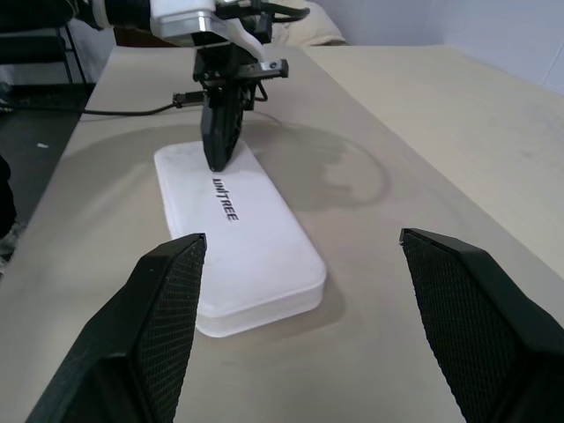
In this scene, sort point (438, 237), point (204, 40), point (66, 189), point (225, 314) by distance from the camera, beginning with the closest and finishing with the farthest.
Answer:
point (438, 237) → point (225, 314) → point (204, 40) → point (66, 189)

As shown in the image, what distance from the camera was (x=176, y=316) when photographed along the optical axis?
2.93 inches

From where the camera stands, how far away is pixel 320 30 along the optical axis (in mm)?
1049

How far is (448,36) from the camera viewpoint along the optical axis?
0.78m

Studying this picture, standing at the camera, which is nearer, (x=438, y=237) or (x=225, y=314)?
(x=438, y=237)

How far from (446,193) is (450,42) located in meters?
0.62

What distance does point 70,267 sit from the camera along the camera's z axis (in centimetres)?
24.0

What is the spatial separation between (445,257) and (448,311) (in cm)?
1.2

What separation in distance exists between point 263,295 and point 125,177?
0.656ft

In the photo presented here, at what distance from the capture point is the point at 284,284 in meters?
0.21

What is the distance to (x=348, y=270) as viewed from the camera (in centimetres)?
24.6

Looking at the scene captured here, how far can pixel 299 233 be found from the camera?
24.3cm

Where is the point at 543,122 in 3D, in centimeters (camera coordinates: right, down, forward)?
(36.5, -12.2, 47.4)

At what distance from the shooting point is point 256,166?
31.2 centimetres

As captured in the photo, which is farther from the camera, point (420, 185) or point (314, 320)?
point (420, 185)

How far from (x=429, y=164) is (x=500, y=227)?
103mm

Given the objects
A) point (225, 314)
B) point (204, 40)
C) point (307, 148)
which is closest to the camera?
point (225, 314)

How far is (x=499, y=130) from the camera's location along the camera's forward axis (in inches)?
17.59

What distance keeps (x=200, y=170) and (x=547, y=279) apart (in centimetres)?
27.8

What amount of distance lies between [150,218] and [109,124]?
7.24 inches

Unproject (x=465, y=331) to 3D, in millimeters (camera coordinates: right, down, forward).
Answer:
(38, 24, 70)

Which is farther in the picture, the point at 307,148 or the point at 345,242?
the point at 307,148

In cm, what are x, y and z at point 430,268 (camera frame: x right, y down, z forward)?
(3.8, 1.4, 8.6)
